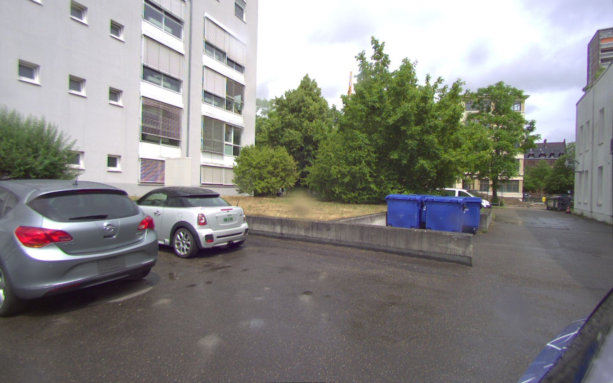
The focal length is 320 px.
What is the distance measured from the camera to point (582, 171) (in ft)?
81.9

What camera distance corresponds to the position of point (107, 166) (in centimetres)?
1506

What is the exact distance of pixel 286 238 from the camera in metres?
8.12

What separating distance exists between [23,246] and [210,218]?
10.9 ft

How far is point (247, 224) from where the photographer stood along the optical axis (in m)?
7.46

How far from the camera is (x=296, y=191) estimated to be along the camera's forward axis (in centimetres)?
3486

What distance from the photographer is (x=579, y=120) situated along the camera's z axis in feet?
85.4

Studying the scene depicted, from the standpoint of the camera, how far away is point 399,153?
48.8 ft

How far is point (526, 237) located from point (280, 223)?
341 inches

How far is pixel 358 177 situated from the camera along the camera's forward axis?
16.0 m

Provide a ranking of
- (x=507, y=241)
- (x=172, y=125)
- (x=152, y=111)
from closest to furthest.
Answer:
(x=507, y=241) → (x=152, y=111) → (x=172, y=125)

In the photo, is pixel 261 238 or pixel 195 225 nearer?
pixel 195 225

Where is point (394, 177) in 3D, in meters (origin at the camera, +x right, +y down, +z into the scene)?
(4.62, -0.52, 15.97)

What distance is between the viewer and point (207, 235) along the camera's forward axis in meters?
6.42

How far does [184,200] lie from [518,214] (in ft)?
79.0

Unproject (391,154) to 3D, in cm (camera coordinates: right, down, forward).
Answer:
(417, -149, 1487)

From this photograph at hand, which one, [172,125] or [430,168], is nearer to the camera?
[430,168]

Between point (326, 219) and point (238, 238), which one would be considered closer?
point (238, 238)

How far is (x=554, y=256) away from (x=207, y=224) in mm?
8290

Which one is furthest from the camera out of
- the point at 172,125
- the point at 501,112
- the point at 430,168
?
the point at 501,112

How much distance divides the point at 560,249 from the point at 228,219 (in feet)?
30.0

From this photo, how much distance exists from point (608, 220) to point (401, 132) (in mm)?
13912

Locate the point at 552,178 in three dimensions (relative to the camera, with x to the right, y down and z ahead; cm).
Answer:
(5425, -199, 6866)
